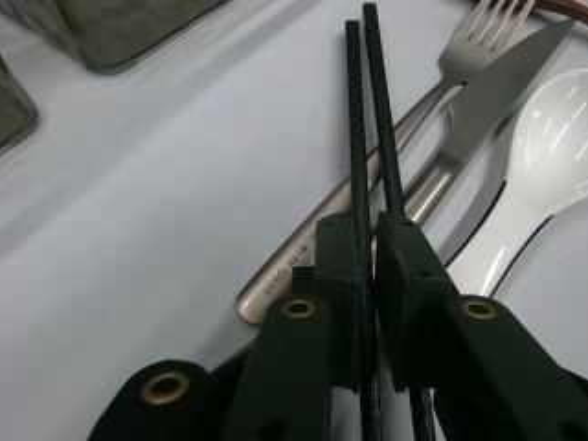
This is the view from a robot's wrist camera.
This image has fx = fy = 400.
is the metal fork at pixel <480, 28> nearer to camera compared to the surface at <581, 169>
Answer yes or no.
no
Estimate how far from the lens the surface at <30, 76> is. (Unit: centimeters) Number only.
15.8
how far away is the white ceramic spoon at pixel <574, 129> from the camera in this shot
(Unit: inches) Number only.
5.5
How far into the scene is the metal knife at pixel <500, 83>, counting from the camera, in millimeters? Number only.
162
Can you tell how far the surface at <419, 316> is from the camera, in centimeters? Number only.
7.3
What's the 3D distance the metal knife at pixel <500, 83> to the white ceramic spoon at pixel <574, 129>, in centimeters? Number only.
3.7
